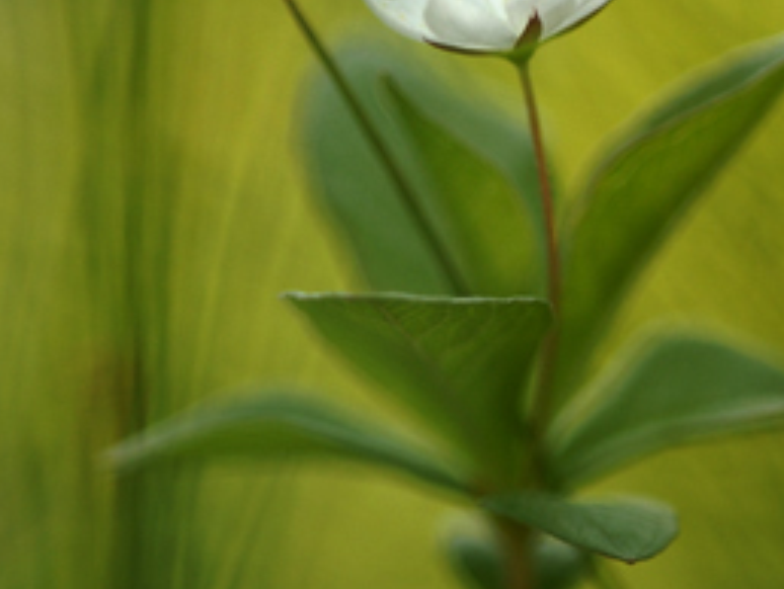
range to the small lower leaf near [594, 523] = 11.0 cm
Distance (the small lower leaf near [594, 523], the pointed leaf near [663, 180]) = 2.4 cm
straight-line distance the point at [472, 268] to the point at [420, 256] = 0.5 cm
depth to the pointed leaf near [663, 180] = 12.1 cm
